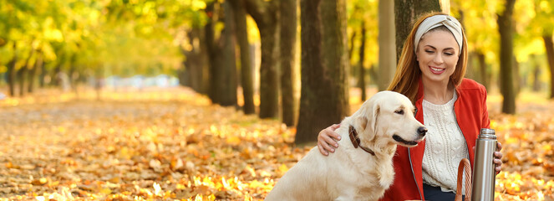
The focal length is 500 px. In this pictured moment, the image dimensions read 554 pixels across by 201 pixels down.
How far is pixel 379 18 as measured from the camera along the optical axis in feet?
39.4

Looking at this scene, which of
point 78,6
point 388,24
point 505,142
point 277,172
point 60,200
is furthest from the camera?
point 78,6

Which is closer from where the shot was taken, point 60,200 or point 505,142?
point 60,200

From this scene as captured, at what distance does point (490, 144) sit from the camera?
3.28m

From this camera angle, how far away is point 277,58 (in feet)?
47.5

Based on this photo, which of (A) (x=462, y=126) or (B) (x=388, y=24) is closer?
(A) (x=462, y=126)

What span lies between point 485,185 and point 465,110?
2.39 feet

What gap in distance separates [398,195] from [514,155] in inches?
175

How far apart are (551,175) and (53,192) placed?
6.33 meters

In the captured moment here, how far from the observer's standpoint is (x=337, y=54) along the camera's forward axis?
27.9 feet

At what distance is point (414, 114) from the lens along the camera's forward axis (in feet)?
12.8

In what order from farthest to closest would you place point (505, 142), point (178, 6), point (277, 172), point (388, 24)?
point (178, 6)
point (388, 24)
point (505, 142)
point (277, 172)

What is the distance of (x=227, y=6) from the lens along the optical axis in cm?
1945

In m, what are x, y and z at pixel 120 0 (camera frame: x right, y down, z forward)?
(-5.39, -3.44, 17.33)

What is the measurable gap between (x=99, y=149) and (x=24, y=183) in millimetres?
3381

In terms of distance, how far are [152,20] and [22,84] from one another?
18.7 m

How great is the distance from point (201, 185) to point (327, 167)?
2352 millimetres

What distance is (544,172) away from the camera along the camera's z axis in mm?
6738

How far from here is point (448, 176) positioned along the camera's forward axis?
3916mm

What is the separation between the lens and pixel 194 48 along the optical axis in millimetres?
34562

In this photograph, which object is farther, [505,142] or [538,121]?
[538,121]

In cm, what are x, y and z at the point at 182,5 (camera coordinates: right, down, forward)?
(-344, -346, 1831)

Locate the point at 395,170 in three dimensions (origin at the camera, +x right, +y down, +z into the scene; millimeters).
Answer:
(948, 558, 4016)
